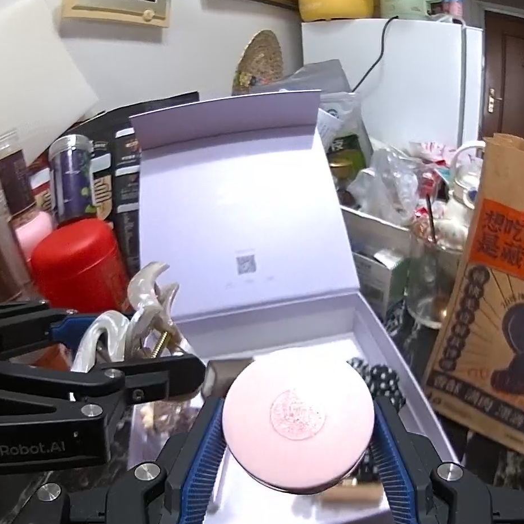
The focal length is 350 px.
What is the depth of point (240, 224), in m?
0.356
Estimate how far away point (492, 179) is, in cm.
17.4
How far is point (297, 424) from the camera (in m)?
0.103
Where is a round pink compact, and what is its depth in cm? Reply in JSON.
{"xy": [298, 416], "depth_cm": 10.4}
